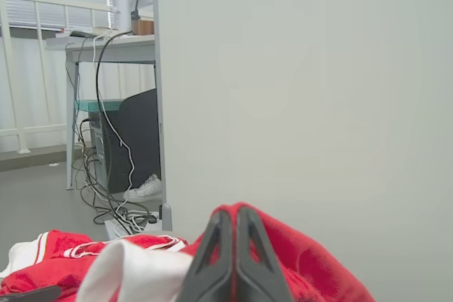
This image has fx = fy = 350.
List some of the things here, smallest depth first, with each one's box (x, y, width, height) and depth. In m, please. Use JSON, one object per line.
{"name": "white desk", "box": [45, 35, 111, 154], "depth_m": 1.226}
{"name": "white shoe", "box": [123, 174, 41, 29], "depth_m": 1.901}

